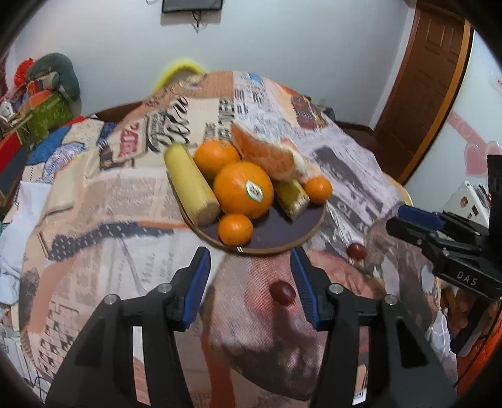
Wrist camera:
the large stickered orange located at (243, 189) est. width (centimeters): 5.9
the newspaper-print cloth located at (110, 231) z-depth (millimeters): 169
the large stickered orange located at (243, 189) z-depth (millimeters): 188
